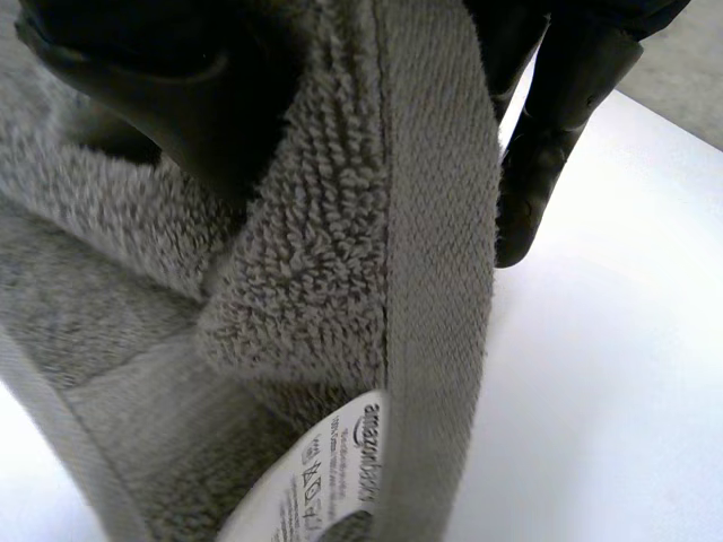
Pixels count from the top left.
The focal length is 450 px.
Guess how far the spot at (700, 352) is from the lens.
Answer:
0.229 m.
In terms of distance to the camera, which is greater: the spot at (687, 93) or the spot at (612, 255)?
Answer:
The spot at (687, 93).
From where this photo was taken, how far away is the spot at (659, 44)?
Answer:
0.476 m.
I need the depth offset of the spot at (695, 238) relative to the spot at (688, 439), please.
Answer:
0.133 m.
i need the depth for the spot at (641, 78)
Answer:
0.499 m.
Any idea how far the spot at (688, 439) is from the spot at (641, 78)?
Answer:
0.461 m.
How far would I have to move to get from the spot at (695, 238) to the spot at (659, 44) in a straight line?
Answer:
0.282 m.
